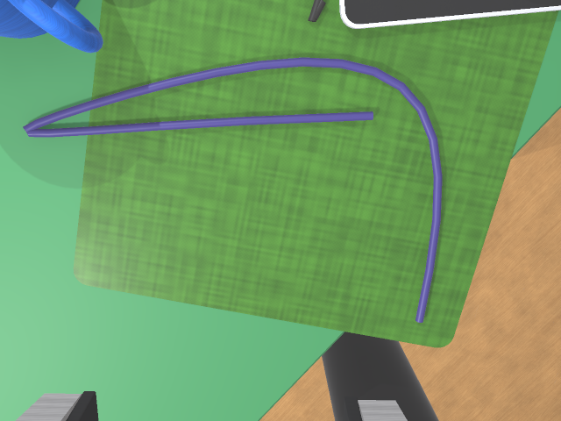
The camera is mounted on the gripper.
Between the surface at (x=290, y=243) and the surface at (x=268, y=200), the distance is 3.3 centimetres.
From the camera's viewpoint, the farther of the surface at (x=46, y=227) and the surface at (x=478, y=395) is the surface at (x=478, y=395).
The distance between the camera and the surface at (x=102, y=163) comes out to 31.8 centimetres.
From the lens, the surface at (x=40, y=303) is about 34.2 centimetres away.
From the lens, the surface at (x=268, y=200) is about 32.8 centimetres away.
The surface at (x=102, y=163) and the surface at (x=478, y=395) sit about 138.0 centimetres from each other.
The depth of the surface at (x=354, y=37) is 30.4 centimetres.
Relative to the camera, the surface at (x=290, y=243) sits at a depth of 33.6 centimetres.
